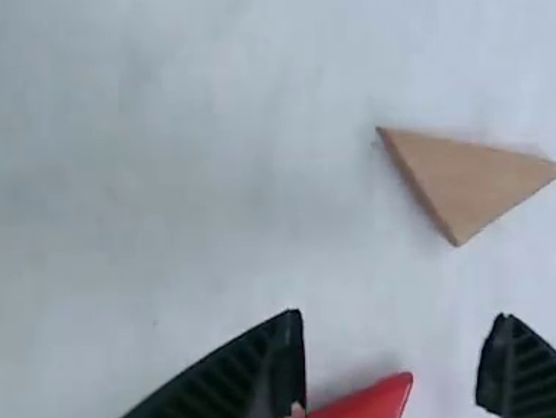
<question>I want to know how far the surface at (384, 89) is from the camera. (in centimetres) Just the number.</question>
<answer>15.7</answer>
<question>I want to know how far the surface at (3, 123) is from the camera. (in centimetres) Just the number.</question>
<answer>16.4</answer>
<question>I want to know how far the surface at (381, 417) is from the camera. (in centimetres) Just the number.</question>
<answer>15.3</answer>
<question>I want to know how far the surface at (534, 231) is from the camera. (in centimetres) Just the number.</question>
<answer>15.6</answer>
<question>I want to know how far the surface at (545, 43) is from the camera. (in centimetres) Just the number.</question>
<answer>15.3</answer>
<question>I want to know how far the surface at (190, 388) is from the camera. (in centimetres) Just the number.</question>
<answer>10.3</answer>
